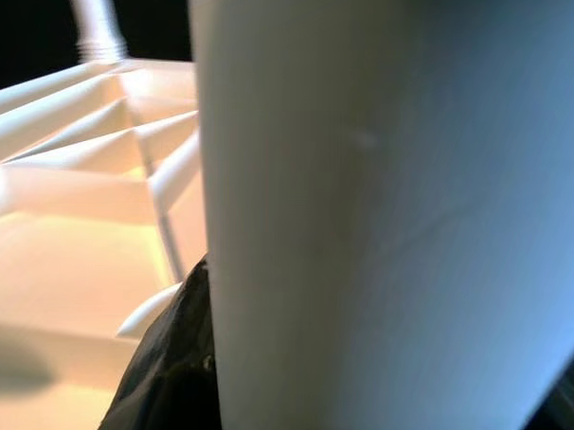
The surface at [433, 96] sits 0.046 m from the camera.
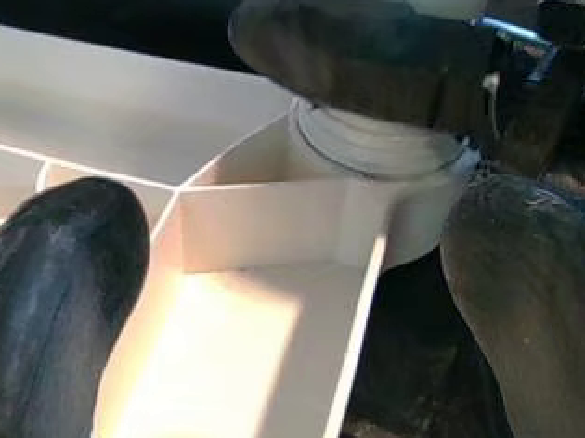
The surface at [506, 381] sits 0.090 m from the camera.
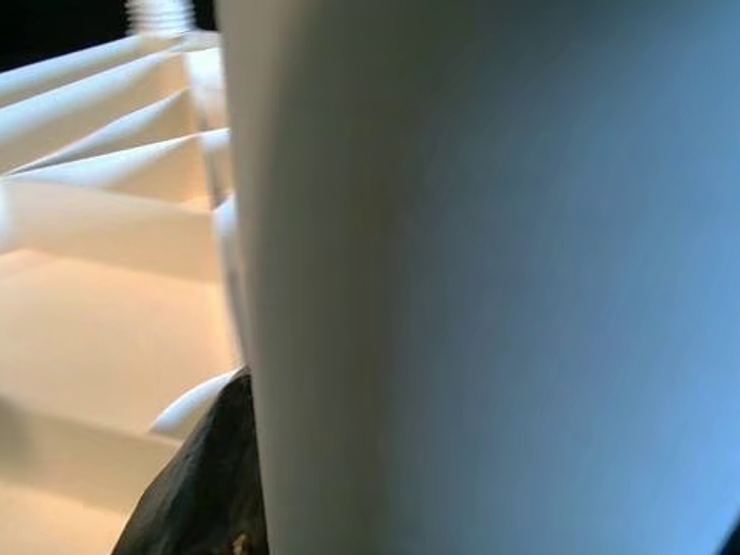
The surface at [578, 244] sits 0.050 m from the camera.
